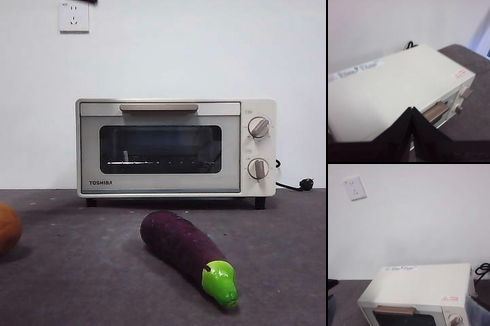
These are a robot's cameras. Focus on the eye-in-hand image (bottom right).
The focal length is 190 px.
> In this image, is the oven at (420, 301) less than 0.3 m from the tips of the fingers?
no
